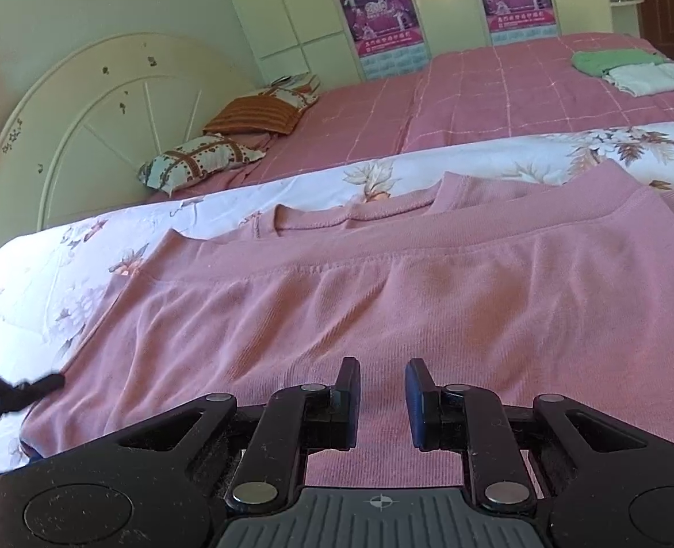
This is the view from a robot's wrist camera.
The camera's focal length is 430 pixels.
<question>Please report how much more distance separates the camera from the pink checked cover near (525,98) than from the surface at (549,379). Measure in inches.</question>
<answer>34.3</answer>
<question>What's the camera's distance to the cream headboard near (94,109), in inches?</question>
<answer>49.3</answer>
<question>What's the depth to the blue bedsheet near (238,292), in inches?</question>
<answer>Not visible</answer>
